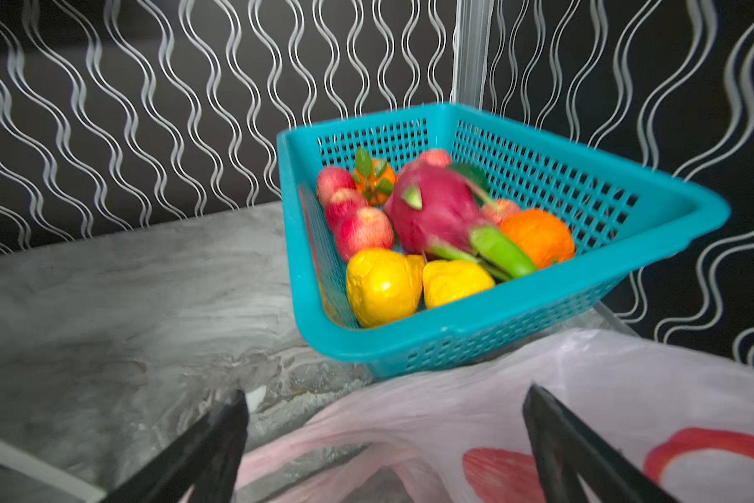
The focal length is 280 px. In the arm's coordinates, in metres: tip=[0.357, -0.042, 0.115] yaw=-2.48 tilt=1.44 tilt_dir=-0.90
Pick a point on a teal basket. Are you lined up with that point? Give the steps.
Teal basket: pixel (522, 313)
Where the gripper would land, going straight down: below the picture
Error right in the picture ~ 0.063 m
Error up in the picture ~ 0.041 m
Picture right, in the arm's axes = (cos(yaw), sin(yaw)) = (cos(-2.48), sin(-2.48)) = (-0.789, -0.614)
Picture up, in the arm's axes = (-sin(yaw), cos(yaw)) = (0.614, -0.789)
Move = error right * picture right + error up * picture up = 0.063 * (-0.789, -0.614) + 0.041 * (0.614, -0.789) = (-0.025, -0.071) m
Goal = tip + move = (0.357, -0.042) + (-0.025, -0.071) = (0.332, -0.113) m
Distance to move = sqrt((-0.025)**2 + (-0.071)**2) = 0.075 m
Lined up (within 0.02 m)? 0.075 >= 0.02, so no
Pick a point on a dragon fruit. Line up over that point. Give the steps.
Dragon fruit: pixel (430, 208)
Where the gripper would land, going straight down: below the picture
Error right in the picture ~ 0.040 m
Error up in the picture ~ 0.178 m
Picture right, in the arm's axes = (cos(yaw), sin(yaw)) = (cos(-2.48), sin(-2.48)) = (-0.789, -0.614)
Picture up, in the arm's axes = (-sin(yaw), cos(yaw)) = (0.614, -0.789)
Move = error right * picture right + error up * picture up = 0.040 * (-0.789, -0.614) + 0.178 * (0.614, -0.789) = (0.078, -0.165) m
Goal = tip + move = (0.357, -0.042) + (0.078, -0.165) = (0.435, -0.207) m
Distance to move = sqrt(0.078**2 + (-0.165)**2) = 0.183 m
Lined up to begin with (within 0.02 m)? 0.183 >= 0.02, so no
